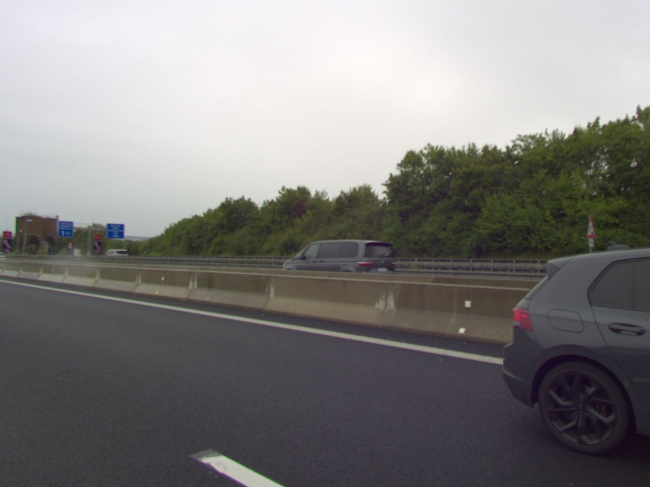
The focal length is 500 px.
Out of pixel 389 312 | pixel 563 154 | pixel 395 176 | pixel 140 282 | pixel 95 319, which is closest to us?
pixel 389 312

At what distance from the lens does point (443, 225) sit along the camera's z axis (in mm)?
53499

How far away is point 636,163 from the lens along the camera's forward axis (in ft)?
137

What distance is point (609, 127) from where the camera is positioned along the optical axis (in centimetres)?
4384

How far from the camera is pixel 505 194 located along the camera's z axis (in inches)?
1875

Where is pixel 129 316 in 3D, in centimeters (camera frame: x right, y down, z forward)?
(-430, 157, 1162)

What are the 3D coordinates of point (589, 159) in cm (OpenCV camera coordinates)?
(2627, -810, 4734)

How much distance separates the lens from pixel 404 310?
8.62m

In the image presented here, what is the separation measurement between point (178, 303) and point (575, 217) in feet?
126

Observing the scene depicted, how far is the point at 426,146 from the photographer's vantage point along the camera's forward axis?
61.5m

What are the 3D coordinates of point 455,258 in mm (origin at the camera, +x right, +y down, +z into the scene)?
(1200, 129, 4487)

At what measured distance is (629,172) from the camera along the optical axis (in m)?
41.4

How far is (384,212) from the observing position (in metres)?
62.4

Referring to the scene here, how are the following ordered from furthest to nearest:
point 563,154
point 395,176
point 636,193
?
point 395,176, point 563,154, point 636,193

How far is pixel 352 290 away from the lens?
956cm

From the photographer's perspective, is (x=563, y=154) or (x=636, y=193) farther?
(x=563, y=154)

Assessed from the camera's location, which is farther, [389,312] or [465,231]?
[465,231]

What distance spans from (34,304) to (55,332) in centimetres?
587

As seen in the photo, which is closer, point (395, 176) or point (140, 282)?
point (140, 282)

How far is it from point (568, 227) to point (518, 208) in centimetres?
510

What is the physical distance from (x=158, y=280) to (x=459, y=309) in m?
10.5

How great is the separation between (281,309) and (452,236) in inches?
1701

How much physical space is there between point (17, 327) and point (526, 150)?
49524 millimetres
